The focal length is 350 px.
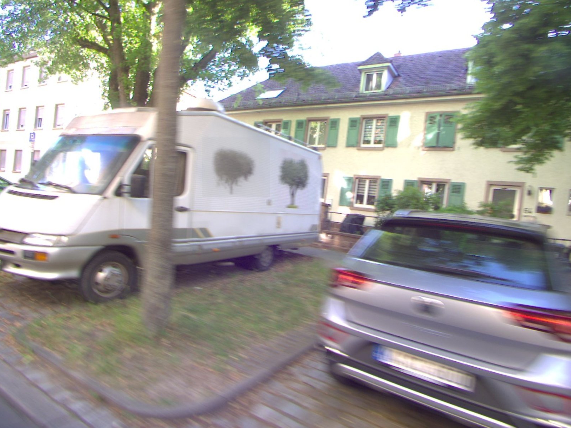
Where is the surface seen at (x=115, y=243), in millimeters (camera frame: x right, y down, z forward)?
(-2111, 354, 4388)

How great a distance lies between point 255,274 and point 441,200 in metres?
8.00

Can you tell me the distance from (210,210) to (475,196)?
39.4ft

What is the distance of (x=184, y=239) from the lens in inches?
206

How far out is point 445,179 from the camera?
14545 millimetres

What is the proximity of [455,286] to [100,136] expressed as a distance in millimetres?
4700

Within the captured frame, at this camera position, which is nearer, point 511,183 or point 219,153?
point 219,153

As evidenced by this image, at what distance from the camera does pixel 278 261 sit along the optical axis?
867cm

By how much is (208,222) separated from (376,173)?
39.0 ft

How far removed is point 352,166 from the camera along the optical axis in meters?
16.7

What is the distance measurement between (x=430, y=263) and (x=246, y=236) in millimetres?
4475

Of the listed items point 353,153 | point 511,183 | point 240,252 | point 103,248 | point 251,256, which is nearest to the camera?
point 103,248

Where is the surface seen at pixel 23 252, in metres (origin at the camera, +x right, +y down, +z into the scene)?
(-2.90, 0.41, 3.91)

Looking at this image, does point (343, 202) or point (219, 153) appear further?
point (343, 202)

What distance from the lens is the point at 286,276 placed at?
7036mm

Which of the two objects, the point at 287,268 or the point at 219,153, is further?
the point at 287,268

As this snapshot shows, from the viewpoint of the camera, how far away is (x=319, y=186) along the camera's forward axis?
9.24 metres

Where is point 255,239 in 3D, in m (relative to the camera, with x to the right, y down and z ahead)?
(-0.59, 0.47, 6.85)

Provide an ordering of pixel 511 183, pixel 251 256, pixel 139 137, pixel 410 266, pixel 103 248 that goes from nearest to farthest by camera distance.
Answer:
pixel 410 266 → pixel 103 248 → pixel 139 137 → pixel 251 256 → pixel 511 183

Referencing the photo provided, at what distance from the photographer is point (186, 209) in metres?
5.17

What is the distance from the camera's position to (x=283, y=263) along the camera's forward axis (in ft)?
27.9

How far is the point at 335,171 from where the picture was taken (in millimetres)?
17196

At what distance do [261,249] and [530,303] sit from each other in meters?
5.47
